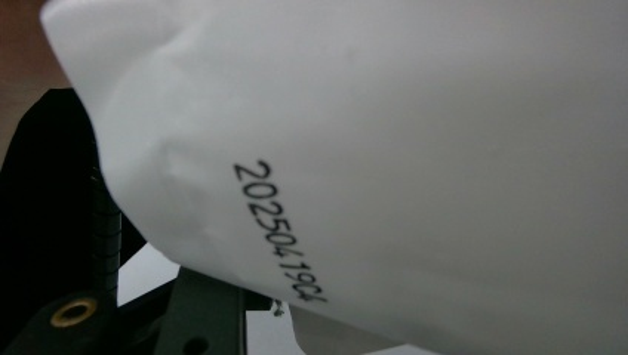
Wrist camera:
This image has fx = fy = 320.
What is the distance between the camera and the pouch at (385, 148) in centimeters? 4.9
